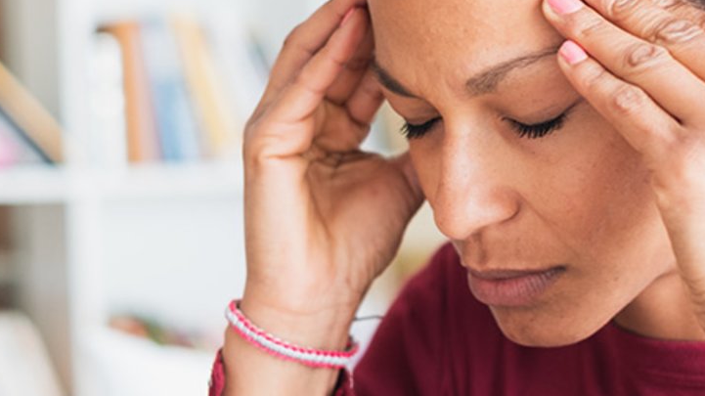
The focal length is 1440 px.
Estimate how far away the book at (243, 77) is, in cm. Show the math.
Opposite edges: (214, 15), (244, 123)
Physical size ≈ 20.0 cm
Size in the image = √((244 - 214)² + (123 - 15)²) = 112 px
Depth = focal length · physical size / size in the image = 1440 · 20.0 / 112 = 257.1 cm
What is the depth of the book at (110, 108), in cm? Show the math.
Opposite edges: (103, 33), (111, 167)
Physical size ≈ 23.4 cm
Size in the image = √((111 - 103)² + (167 - 33)²) = 134 px
Depth = focal length · physical size / size in the image = 1440 · 23.4 / 134 = 251.5 cm
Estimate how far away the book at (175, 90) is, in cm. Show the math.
Opposite edges: (159, 16), (182, 162)
Physical size ≈ 25.9 cm
Size in the image = √((182 - 159)² + (162 - 16)²) = 148 px
Depth = focal length · physical size / size in the image = 1440 · 25.9 / 148 = 252.0 cm
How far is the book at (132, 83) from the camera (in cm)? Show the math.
Opposite edges: (116, 19), (148, 163)
Physical size ≈ 25.6 cm
Size in the image = √((148 - 116)² + (163 - 19)²) = 148 px
Depth = focal length · physical size / size in the image = 1440 · 25.6 / 148 = 249.1 cm
